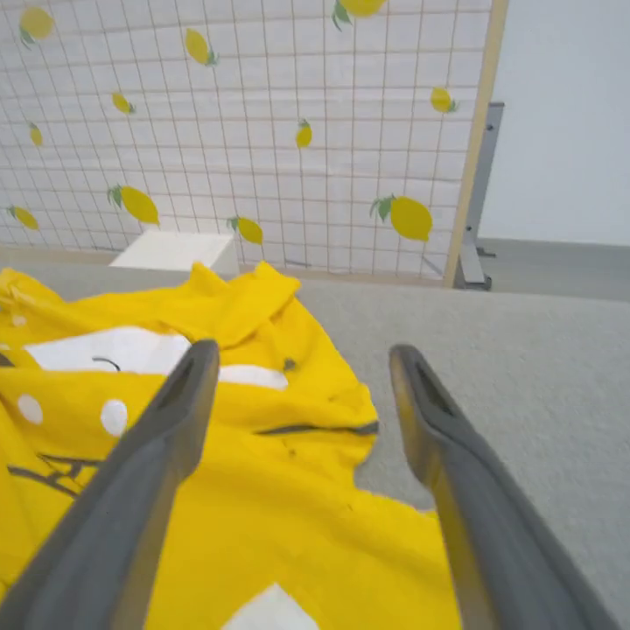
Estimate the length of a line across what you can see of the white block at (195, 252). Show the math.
Physical span ≈ 24.0 cm
Edge pixels: (126, 249), (236, 255)
Span in the image = sqrt((236 - 126)^2 + (255 - 249)^2) = 110 px
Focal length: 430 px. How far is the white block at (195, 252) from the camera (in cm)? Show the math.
Depth = focal length * physical span / span in the image = 430 * 24.0 / 110 = 93.8 cm
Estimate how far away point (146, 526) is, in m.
0.065
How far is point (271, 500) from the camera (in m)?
0.203
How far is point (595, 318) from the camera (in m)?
0.343
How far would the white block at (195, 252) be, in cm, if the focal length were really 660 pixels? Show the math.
Depth = focal length * physical span / span in the image = 660 * 24.0 / 110 = 144.0 cm
